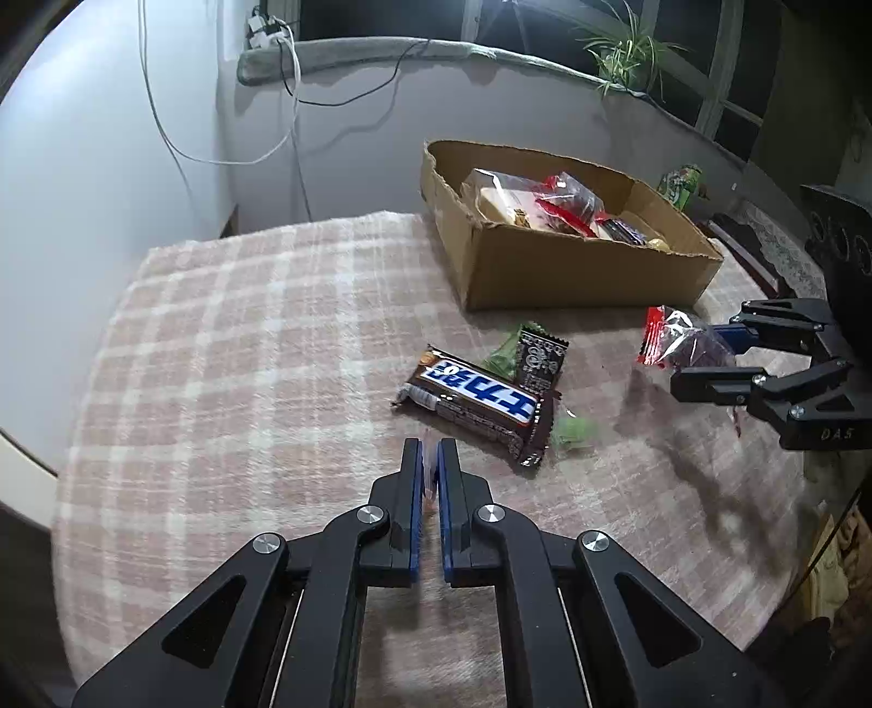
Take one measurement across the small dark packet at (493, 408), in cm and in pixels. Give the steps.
Physical span ≈ 6.9 cm
Endpoints: (413, 374), (549, 433)
Span in the image = √((549 − 413)² + (433 − 374)²) = 148 px
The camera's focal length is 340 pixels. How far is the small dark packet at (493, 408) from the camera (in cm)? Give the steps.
Distance = focal length × physical span ÷ span in the image = 340 × 6.9 ÷ 148 = 15.9 cm
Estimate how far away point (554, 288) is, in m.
0.202
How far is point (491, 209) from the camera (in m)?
0.226
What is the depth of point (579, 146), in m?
0.620
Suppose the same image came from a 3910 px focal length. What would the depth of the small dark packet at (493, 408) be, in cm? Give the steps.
Distance = focal length × physical span ÷ span in the image = 3910 × 6.9 ÷ 148 = 182.3 cm
